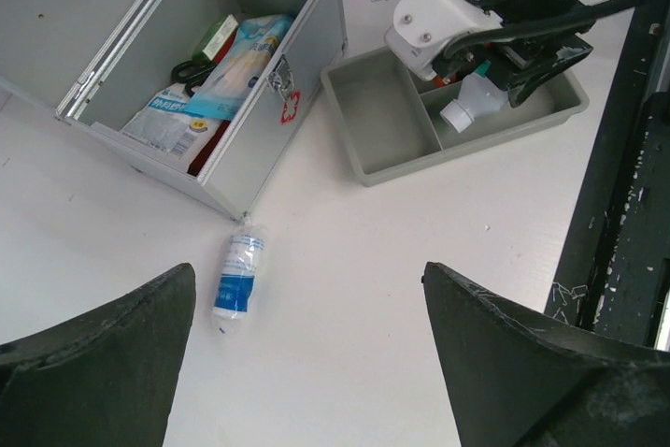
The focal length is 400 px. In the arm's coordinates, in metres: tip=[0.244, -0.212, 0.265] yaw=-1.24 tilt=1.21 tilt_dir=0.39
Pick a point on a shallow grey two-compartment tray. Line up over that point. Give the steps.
Shallow grey two-compartment tray: pixel (401, 140)
Where the gripper would land: (357, 326)
Gap right in the image ≈ 0.055 m
Gap up in the image ≈ 0.194 m
Image right, in the arm's axes = (cos(yaw), sin(yaw)) = (cos(-1.24), sin(-1.24)) = (0.325, -0.946)
Image up, in the arm's axes = (-sin(yaw), cos(yaw)) = (0.946, 0.325)
Move = gap right · image right + gap up · image up = 0.055 · (0.325, -0.946) + 0.194 · (0.946, 0.325) = (0.201, 0.011) m
Target = tip + move = (0.244, -0.212) + (0.201, 0.011) = (0.445, -0.201) m
Length of the move = √(0.201² + 0.011²) = 0.201 m
Lined up to begin with (within 0.02 m)? 0.201 ≥ 0.02, so no
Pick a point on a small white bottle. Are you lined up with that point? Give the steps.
Small white bottle: pixel (247, 240)
Where the gripper would land: (357, 326)
Gap right in the image ≈ -0.103 m
Gap up in the image ≈ 0.081 m
Image right, in the arm's axes = (cos(yaw), sin(yaw)) = (cos(-1.24), sin(-1.24)) = (0.325, -0.946)
Image up, in the arm's axes = (-sin(yaw), cos(yaw)) = (0.946, 0.325)
Move = gap right · image right + gap up · image up = -0.103 · (0.325, -0.946) + 0.081 · (0.946, 0.325) = (0.043, 0.124) m
Target = tip + move = (0.244, -0.212) + (0.043, 0.124) = (0.287, -0.088) m
Length of the move = √(0.043² + 0.124²) = 0.131 m
Lined up (within 0.02 m)? 0.131 ≥ 0.02, so no
